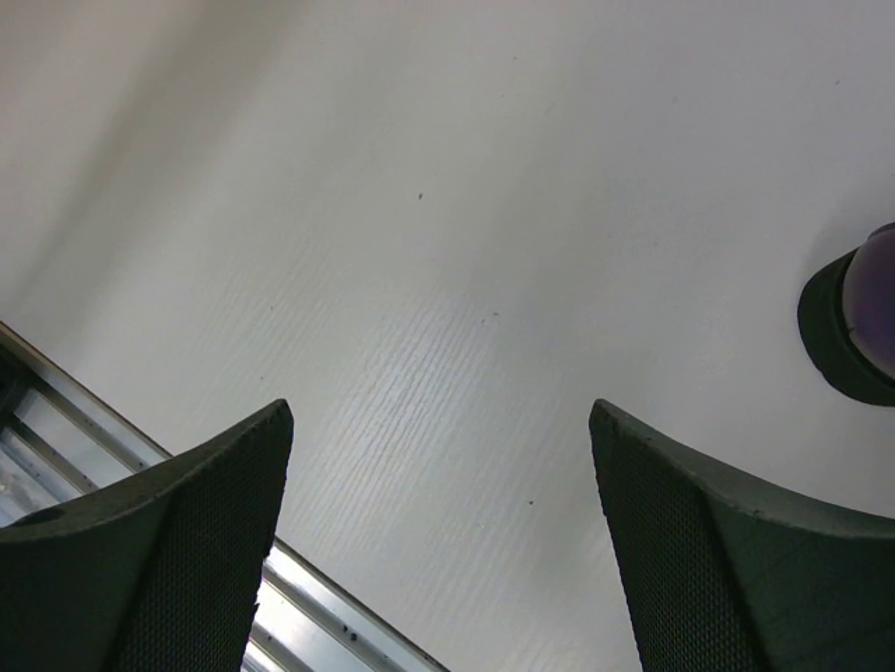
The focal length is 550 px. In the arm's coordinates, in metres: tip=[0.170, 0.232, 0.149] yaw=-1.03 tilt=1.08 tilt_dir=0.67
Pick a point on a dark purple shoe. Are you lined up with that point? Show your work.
Dark purple shoe: pixel (846, 307)
Spot straight below the gripper: (505, 430)
Offset right in the image ≈ 0.145 m
Offset up in the image ≈ 0.045 m
Image right, in the arm's axes = (cos(yaw), sin(yaw)) = (cos(-1.03), sin(-1.03)) = (0.515, -0.857)
Image up, in the arm's axes = (-sin(yaw), cos(yaw)) = (0.857, 0.515)
Move = offset right · image right + offset up · image up = 0.145 · (0.515, -0.857) + 0.045 · (0.857, 0.515) = (0.113, -0.101) m
Goal = tip + move = (0.170, 0.232) + (0.113, -0.101) = (0.283, 0.131) m
Distance to move = √(0.113² + (-0.101)²) = 0.152 m
Lined up (within 0.02 m)? 0.152 ≥ 0.02, so no
